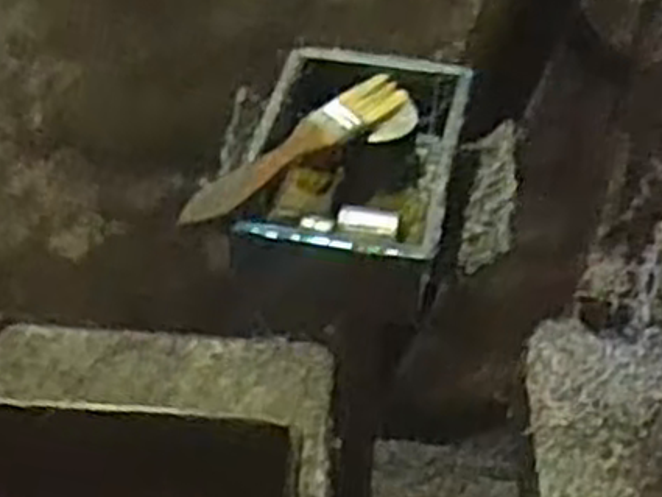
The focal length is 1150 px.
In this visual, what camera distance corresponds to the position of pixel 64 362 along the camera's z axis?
1018 mm

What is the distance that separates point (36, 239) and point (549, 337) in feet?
3.91

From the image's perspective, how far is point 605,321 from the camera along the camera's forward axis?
0.56 meters

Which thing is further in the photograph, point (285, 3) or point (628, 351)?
point (285, 3)

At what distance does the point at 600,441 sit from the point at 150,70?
1.04 meters

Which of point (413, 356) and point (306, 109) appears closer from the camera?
point (306, 109)

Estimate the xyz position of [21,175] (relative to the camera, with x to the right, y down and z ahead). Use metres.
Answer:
(-0.420, -0.099, 1.539)

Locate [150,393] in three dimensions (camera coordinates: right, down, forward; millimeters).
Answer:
(-158, 127, 994)

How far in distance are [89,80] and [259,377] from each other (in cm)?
58.2

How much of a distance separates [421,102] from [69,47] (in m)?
0.88

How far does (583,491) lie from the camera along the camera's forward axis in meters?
0.47

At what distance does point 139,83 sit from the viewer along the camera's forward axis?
4.725 feet

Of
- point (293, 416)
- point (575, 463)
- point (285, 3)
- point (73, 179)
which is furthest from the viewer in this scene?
point (73, 179)

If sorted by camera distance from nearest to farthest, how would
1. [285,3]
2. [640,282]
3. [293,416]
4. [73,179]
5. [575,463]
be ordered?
[575,463] → [640,282] → [293,416] → [285,3] → [73,179]

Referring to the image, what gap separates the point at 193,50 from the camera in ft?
4.62

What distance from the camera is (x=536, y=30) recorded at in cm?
119.7

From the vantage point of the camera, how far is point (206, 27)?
1.38 m

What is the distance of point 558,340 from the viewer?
1.777 feet

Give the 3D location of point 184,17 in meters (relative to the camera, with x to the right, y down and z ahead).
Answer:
(-0.175, -0.275, 1.368)

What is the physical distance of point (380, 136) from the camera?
58.6 cm

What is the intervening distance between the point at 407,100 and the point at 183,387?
0.47 meters

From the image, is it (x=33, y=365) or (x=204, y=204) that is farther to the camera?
(x=33, y=365)

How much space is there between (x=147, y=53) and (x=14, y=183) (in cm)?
29.1
